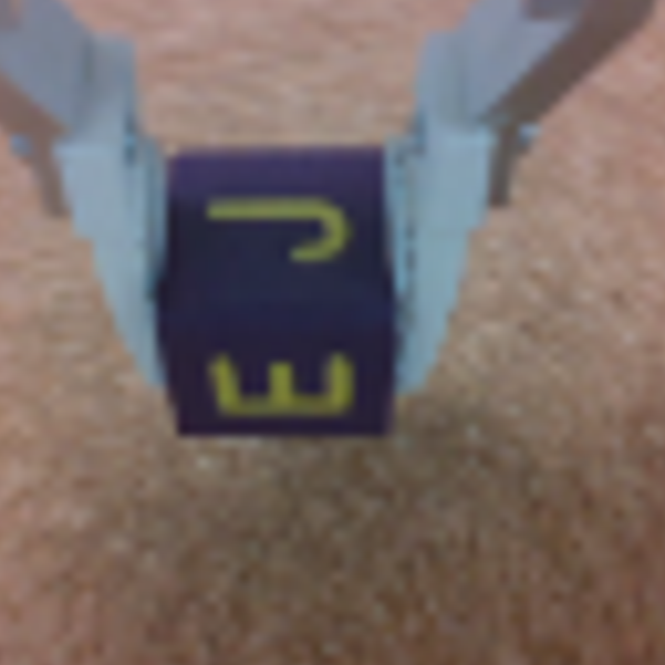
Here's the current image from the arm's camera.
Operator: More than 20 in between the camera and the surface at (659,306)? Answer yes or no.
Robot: No
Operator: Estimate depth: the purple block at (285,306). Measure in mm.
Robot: 167 mm
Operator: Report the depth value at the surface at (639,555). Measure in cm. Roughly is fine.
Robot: 20 cm
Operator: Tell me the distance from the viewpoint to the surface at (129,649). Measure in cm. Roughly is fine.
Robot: 20 cm
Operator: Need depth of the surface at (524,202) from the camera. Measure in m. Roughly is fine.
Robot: 0.25 m
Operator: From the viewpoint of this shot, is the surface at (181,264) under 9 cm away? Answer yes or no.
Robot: No
